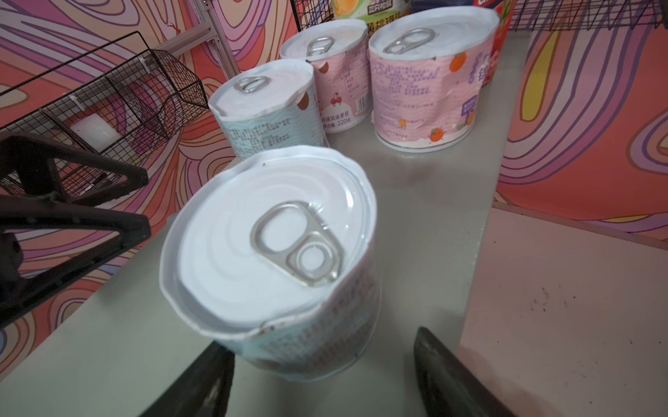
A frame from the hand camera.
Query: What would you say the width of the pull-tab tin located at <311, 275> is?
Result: 1.9cm.
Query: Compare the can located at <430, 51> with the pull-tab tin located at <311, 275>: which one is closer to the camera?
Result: The pull-tab tin.
